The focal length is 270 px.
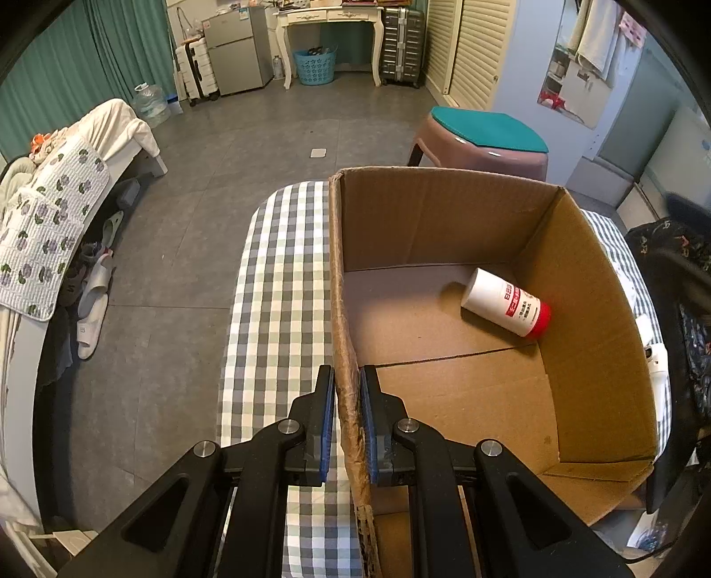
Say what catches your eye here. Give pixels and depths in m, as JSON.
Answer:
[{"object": "teal seat", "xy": [485, 138], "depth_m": 0.445}, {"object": "open cardboard box", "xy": [445, 222], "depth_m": 0.192}, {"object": "checked cloth", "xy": [280, 285], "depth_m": 0.246}, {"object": "red cap", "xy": [541, 322], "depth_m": 0.179}]

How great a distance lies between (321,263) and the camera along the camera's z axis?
25.5 cm

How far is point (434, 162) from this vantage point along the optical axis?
1.713ft

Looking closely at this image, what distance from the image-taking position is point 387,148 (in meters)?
1.168

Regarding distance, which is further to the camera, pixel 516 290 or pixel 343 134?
pixel 343 134

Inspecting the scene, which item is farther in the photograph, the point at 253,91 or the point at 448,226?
the point at 253,91

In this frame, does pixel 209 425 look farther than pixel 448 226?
Yes

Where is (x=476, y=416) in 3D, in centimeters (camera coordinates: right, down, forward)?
(10.2, 8.7, 18.2)

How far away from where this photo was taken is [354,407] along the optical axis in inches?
3.73

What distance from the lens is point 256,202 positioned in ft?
3.326

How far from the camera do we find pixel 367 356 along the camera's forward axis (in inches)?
8.18

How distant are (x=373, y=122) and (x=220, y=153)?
2.866ft

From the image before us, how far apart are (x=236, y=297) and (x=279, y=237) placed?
7.7 cm

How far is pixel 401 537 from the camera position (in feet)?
0.474

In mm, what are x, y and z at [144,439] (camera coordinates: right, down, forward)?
(-644, 430, 621)

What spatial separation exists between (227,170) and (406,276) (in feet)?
4.163

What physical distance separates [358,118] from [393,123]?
0.683 feet

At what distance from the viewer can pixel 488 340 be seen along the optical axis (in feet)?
0.684
